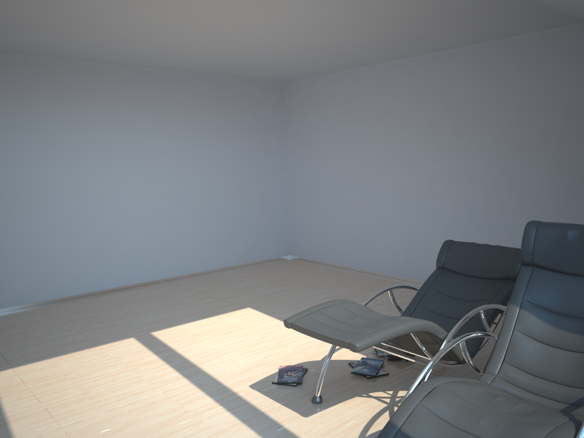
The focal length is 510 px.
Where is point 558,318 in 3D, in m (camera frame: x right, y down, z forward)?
(1.52, 0.57, 2.89)

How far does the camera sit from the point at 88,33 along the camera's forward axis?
194 inches

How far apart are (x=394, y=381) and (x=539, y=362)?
1.24 meters

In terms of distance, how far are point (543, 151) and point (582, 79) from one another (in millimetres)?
784

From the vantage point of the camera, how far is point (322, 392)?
366 centimetres

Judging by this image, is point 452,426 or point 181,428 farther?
point 181,428

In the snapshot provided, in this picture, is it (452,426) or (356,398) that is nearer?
(452,426)

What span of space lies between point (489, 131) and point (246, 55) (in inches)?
118

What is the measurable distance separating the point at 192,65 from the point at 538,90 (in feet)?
13.7

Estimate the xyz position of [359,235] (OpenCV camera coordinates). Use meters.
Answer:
(0.99, 0.25, 7.43)

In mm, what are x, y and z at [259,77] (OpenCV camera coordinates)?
(-494, -2171, 7748)

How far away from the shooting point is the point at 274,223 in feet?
27.6

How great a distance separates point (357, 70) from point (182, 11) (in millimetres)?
3466

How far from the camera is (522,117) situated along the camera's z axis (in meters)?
5.49

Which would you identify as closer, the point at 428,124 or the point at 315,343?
the point at 315,343

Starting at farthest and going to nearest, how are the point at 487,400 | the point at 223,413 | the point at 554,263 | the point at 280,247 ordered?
the point at 280,247 → the point at 223,413 → the point at 554,263 → the point at 487,400

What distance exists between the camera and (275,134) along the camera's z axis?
8.31 meters

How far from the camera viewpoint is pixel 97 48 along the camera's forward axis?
18.2 feet

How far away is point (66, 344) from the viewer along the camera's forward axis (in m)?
4.75

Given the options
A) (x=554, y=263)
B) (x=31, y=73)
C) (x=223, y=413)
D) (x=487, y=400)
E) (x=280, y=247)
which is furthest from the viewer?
(x=280, y=247)

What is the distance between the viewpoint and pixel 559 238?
303 cm

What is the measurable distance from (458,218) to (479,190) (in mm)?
451

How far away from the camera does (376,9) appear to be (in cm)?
436
